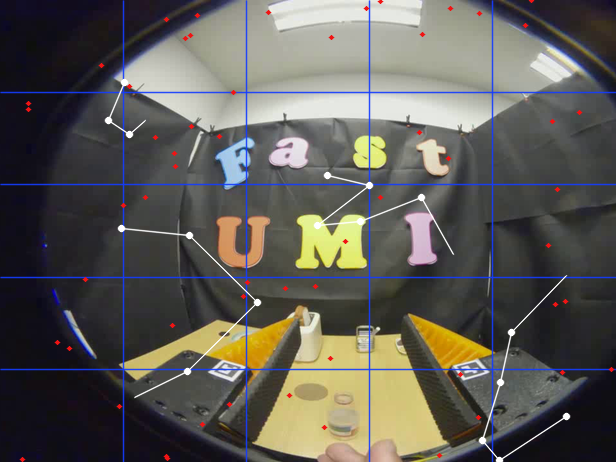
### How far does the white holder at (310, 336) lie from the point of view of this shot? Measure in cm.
61.1

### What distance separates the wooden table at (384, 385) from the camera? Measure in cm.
42.6

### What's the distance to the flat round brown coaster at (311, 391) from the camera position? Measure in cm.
43.5

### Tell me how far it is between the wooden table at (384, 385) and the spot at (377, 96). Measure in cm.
201.6

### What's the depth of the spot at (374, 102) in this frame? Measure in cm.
127.5

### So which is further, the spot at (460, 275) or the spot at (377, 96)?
spot at (377, 96)

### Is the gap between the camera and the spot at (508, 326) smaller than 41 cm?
nope

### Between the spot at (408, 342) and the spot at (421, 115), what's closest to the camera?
spot at (408, 342)

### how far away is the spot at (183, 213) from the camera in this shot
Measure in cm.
119.3

